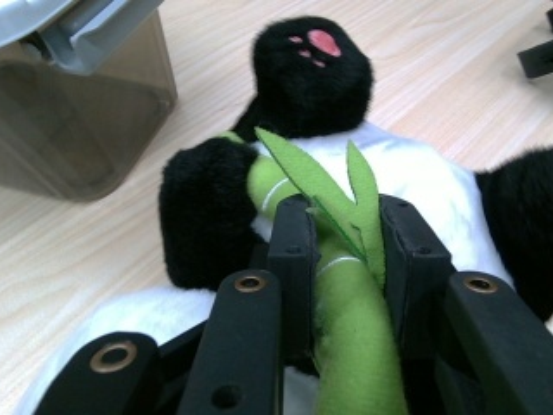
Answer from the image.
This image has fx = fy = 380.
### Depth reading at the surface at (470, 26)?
35.2 cm.

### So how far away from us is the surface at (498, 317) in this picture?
5.8 cm.

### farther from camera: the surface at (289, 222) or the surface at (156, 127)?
The surface at (156, 127).

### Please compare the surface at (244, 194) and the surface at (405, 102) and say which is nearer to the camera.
The surface at (244, 194).

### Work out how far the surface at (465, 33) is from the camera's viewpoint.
34.6 cm.

